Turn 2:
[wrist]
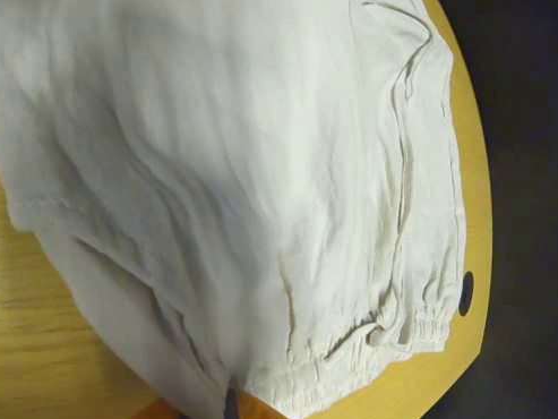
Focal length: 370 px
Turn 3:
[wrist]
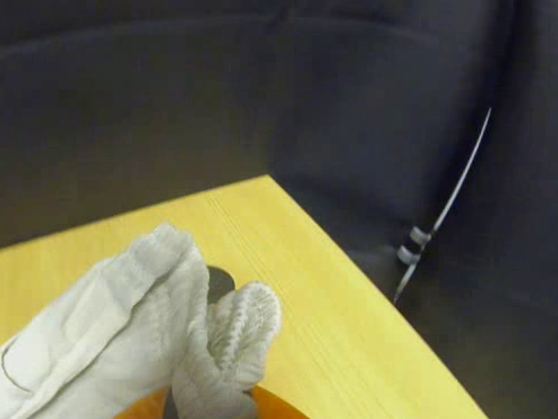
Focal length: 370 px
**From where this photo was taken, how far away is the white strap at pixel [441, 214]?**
I'd estimate 0.464 meters.

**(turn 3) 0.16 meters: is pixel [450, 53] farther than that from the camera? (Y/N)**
Y

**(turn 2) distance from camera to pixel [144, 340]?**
Looks like 0.110 meters.

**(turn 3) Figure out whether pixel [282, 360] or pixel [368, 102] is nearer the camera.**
It looks like pixel [282, 360] is nearer.

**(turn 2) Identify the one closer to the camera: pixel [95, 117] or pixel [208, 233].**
Pixel [95, 117], it seems.

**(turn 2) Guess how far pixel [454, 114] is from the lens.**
Around 0.366 meters.

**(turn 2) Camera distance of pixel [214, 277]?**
It's roughly 0.131 meters from the lens.

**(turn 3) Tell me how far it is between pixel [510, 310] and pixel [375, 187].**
The distance is about 0.269 meters.

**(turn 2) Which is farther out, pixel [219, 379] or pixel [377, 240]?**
The more distant is pixel [377, 240].

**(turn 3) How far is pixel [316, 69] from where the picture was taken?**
Estimated at 0.336 meters.

